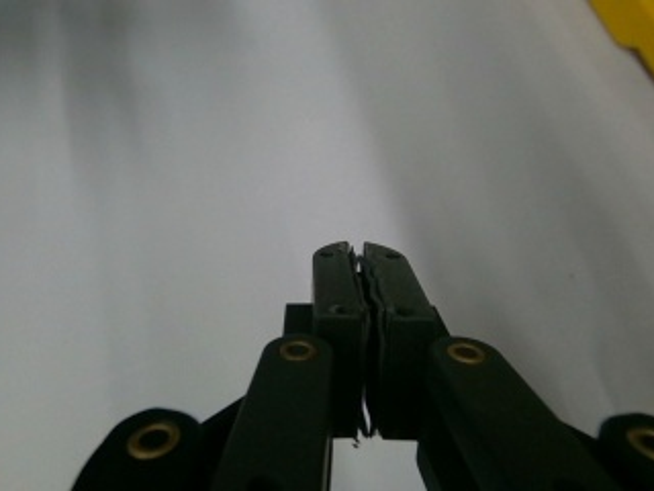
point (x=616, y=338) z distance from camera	0.166 meters
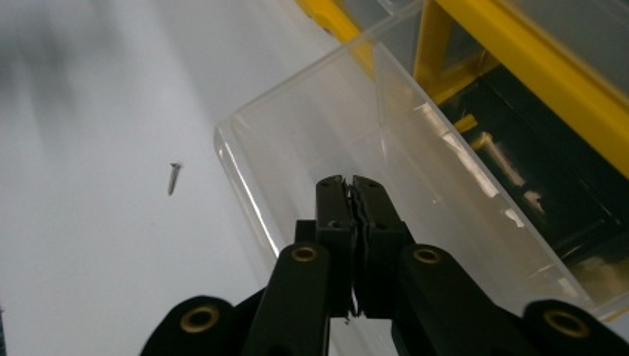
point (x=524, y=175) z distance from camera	0.188 meters
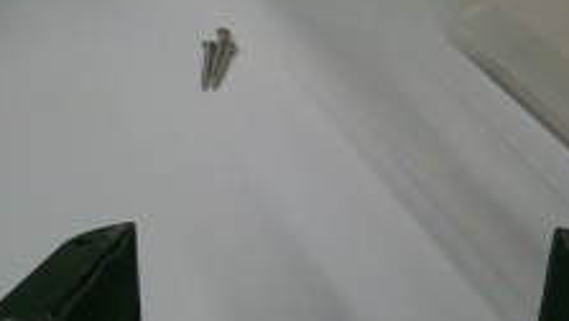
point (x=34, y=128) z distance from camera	0.258 meters
